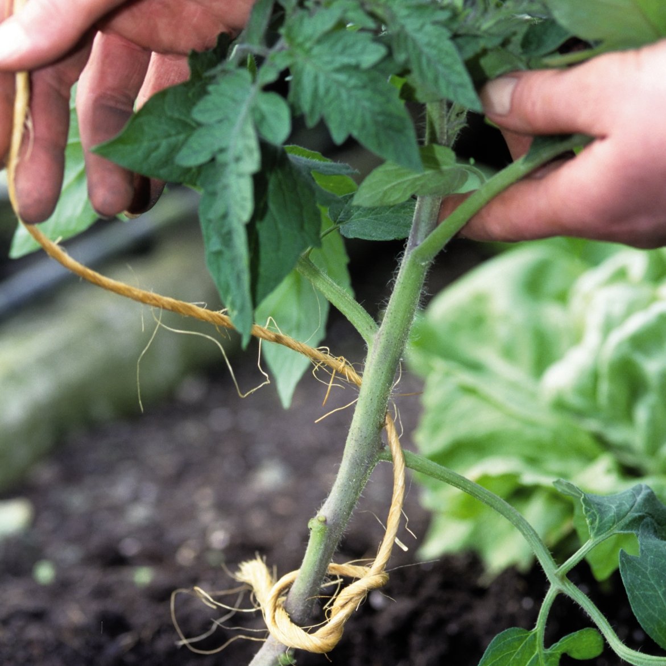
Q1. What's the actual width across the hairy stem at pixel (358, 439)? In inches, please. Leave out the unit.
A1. 0.5

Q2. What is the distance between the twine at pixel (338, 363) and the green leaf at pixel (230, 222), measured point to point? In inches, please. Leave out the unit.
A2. 4.4

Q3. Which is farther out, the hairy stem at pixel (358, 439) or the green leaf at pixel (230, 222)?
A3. hairy stem

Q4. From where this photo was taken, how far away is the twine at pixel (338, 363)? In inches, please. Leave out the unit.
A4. 19.0

